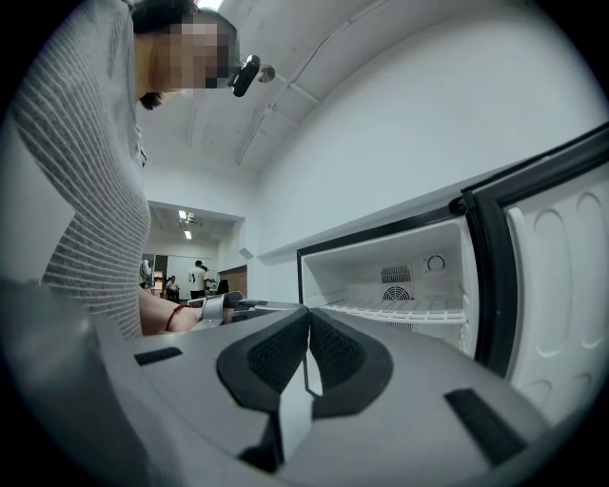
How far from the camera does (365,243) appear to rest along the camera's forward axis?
267mm

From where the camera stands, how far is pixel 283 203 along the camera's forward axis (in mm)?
1702

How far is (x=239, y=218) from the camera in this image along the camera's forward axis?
2257 millimetres

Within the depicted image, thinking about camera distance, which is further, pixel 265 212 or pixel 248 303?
pixel 265 212

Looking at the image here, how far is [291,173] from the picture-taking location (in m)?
1.634

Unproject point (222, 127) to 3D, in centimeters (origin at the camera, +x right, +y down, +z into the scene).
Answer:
(-136.0, -178.4, 172.5)

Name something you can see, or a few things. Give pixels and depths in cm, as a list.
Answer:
- shelf (410, 310): 25.6 cm

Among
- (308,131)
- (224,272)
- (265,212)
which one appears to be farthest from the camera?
(224,272)

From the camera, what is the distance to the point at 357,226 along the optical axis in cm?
100.8

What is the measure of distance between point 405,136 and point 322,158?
0.756 metres

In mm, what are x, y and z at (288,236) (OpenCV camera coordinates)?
(-210, -47, 1529)

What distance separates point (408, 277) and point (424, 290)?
0.059 meters

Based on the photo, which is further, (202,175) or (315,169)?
(202,175)

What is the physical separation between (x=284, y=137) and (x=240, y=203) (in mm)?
1269

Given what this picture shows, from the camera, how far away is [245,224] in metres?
2.209

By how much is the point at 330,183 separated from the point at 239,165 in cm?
211.9

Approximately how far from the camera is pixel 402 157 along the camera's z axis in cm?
70.8

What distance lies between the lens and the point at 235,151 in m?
2.244
